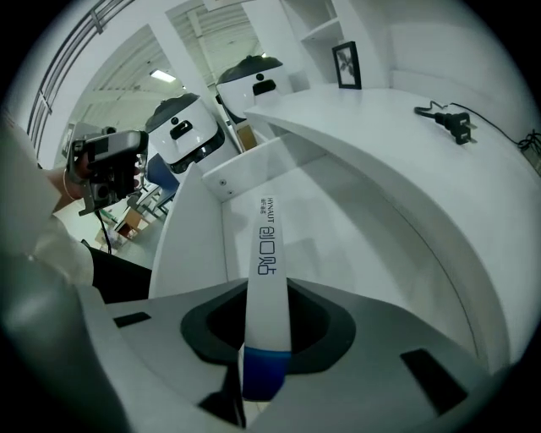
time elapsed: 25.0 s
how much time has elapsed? 25.0 seconds
how much further is pixel (229,179) than pixel (193,186) from the cam
Answer in centimeters. Answer in JSON. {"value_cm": 5.9}
Camera distance of the open drawer at (363,237) (centimeters)? Answer in JSON. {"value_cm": 15.6}
Checking: how far is pixel (253,284) from my camera right now (centimeters)? Answer in JSON. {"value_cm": 8.9}
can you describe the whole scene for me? a grey gripper is holding a slim white box with a blue end and chinese writing over an open white drawer. a curved white surface to the right has a black plug with a cord and a small black picture frame on it. on the left there are two rounded white and black machines, a person's hand with a dark device, and a bright room behind them.
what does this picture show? a gripper holding a narrow white and blue box above an open, empty-looking white drawer.
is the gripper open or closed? it's closed around a slim white and blue box.
